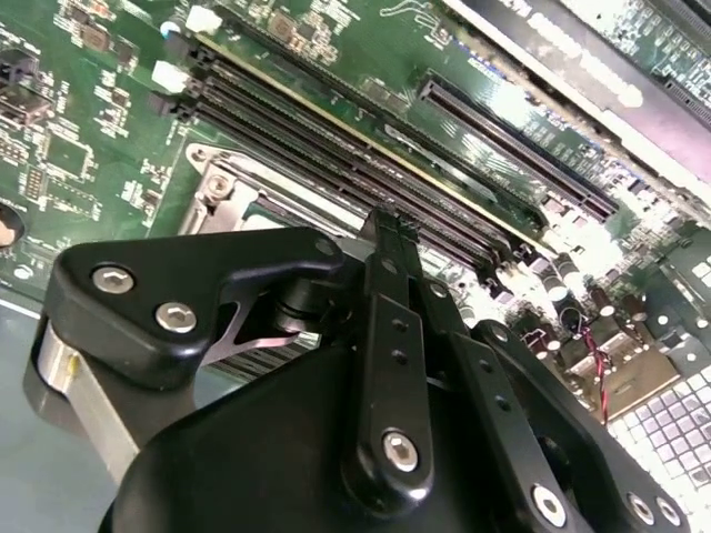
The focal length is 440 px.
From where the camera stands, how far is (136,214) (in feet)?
0.62

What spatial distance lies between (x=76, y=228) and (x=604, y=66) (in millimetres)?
204

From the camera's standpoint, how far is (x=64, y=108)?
0.16 m

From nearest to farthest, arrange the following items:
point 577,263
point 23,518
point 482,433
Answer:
point 482,433 < point 577,263 < point 23,518

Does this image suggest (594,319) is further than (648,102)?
Yes

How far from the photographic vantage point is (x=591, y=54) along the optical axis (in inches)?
3.21

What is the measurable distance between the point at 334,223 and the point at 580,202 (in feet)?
0.31

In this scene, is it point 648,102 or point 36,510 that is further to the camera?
point 36,510

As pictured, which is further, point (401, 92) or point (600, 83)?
point (401, 92)

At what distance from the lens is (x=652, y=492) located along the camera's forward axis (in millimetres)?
81

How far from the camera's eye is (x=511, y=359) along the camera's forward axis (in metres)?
0.11

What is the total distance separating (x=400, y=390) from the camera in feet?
0.24

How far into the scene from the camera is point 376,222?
14.5cm

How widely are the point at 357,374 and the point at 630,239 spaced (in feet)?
0.53

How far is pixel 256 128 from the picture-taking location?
16.2 cm

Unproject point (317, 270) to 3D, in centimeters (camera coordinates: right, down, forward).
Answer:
(-0.9, 0.1, 10.5)

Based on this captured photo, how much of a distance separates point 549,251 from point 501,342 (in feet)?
0.18

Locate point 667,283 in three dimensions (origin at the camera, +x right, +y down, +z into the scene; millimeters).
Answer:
(137, 9, 191)

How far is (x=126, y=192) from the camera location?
0.18 meters

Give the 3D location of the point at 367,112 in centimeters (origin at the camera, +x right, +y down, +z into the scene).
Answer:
(0.5, -5.1, 14.9)

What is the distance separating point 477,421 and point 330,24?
0.13 metres

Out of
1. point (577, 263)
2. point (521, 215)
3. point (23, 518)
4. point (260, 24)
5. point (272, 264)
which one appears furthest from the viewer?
point (23, 518)

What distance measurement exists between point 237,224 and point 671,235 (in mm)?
181
